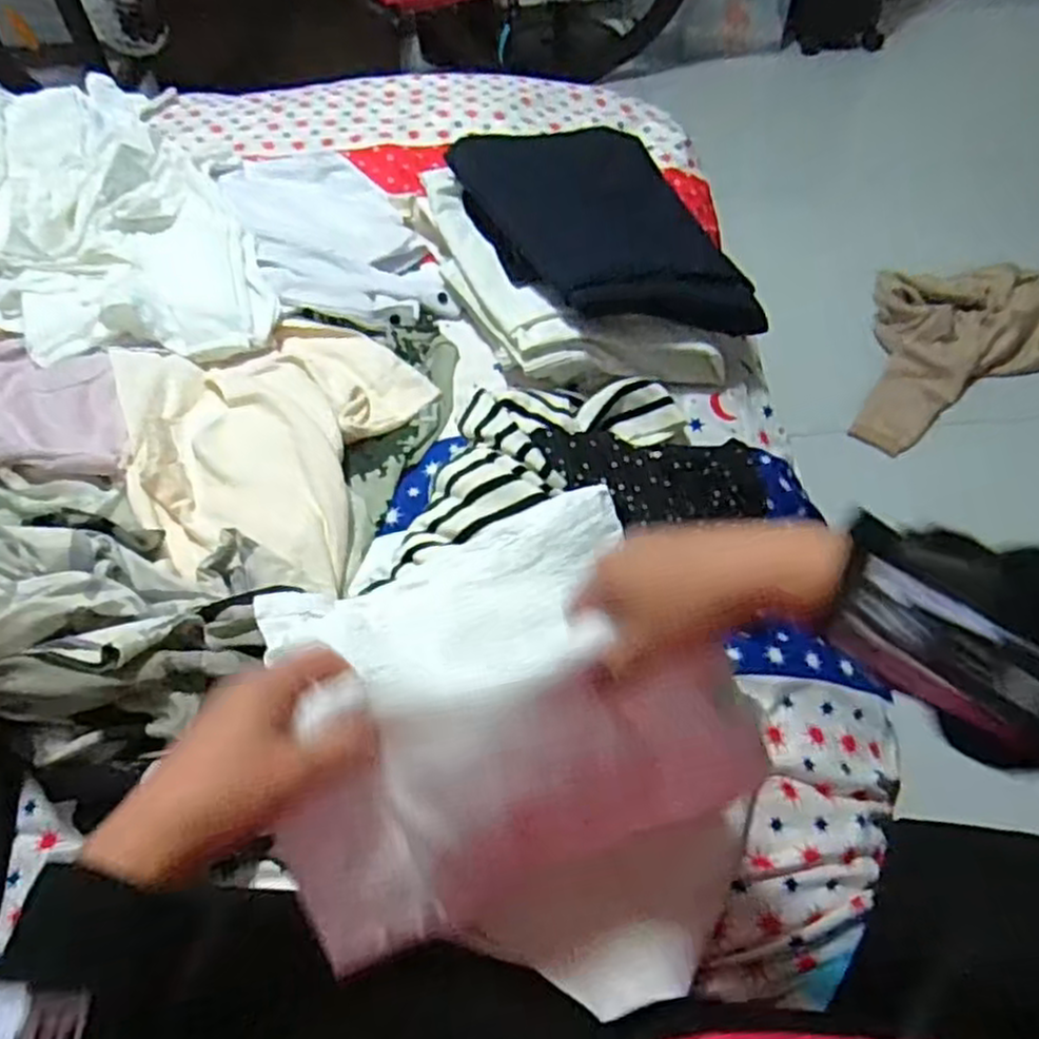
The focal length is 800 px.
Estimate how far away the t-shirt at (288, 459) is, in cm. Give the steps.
Edge pixels: (116, 393), (438, 393)
Actual span ≈ 28.7 cm
Span in pixels = 438 - 116 = 322 px
Distance = focal length * actual span / span in pixels = 800 * 28.7 / 322 = 71.3 cm
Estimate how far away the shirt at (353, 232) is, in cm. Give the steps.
Edge pixels: (219, 179), (457, 316)
Actual span ≈ 30.7 cm
Span in pixels = sqrt((457 - 219)^2 + (316 - 179)^2) = 275 px
Distance = focal length * actual span / span in pixels = 800 * 30.7 / 275 = 89.3 cm
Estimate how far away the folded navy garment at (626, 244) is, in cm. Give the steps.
Edge pixels: (448, 150), (766, 330)
Actual span ≈ 38.7 cm
Span in pixels = sqrt((766 - 448)^2 + (330 - 150)^2) = 365 px
Distance = focal length * actual span / span in pixels = 800 * 38.7 / 365 = 84.8 cm
